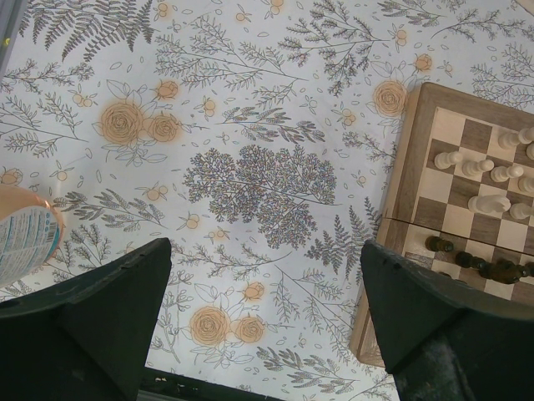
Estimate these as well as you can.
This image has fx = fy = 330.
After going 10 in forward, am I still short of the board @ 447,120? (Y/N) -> N.
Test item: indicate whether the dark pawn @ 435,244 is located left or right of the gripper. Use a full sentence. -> In the photo, the dark pawn @ 435,244 is found to the right of the gripper.
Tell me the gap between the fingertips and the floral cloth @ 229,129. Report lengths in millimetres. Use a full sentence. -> The straight-line distance between the gripper tips and the floral cloth @ 229,129 is 208 mm.
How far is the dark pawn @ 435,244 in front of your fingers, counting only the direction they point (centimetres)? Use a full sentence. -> For the fingertips to be even with the dark pawn @ 435,244, the arm must advance 9.2 cm.
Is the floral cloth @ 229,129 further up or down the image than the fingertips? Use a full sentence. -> In the image, the floral cloth @ 229,129 appears further up.
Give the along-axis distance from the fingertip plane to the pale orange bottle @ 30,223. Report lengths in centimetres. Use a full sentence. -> Ignoring sideways offset, the pale orange bottle @ 30,223 is ahead of the fingertips along the approach axis by 7.2 cm.
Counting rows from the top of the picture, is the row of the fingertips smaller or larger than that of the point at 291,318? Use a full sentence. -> The row number is smaller for the fingertips.
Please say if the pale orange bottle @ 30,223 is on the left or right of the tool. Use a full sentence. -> To line up with the pale orange bottle @ 30,223, the gripper must shift left.
